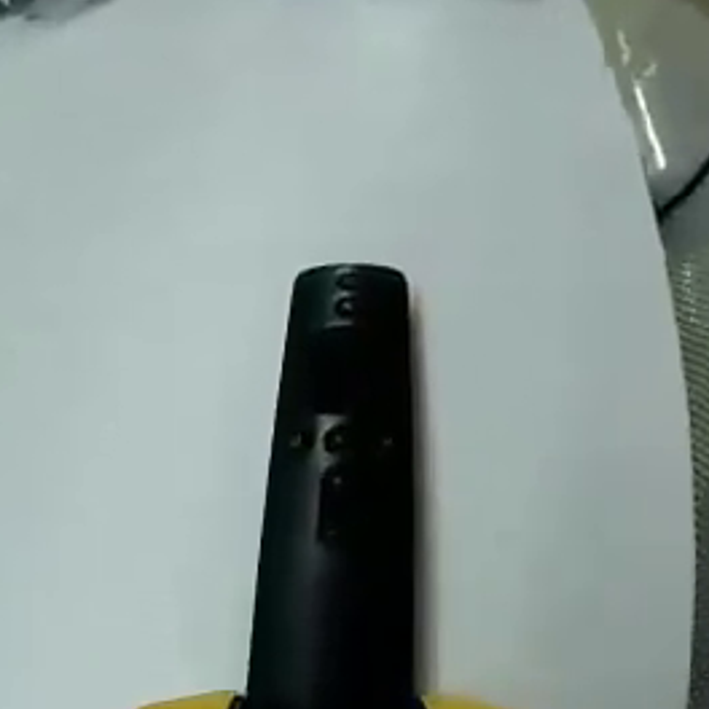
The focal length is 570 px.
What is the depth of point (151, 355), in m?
0.185
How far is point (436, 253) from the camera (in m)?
0.209
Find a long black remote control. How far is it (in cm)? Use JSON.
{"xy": [331, 696], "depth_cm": 10.4}
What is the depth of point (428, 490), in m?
0.162
